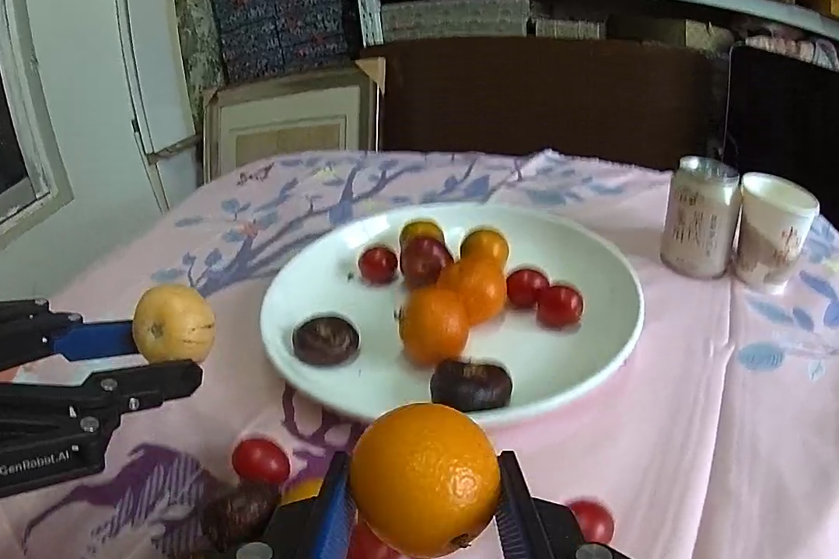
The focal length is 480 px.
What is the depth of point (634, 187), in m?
0.50
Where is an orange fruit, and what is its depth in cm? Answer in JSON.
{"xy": [424, 475], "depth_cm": 10.1}
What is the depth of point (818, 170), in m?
0.73
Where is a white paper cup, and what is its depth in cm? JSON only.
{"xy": [779, 212], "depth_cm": 28.2}
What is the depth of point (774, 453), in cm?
21.1
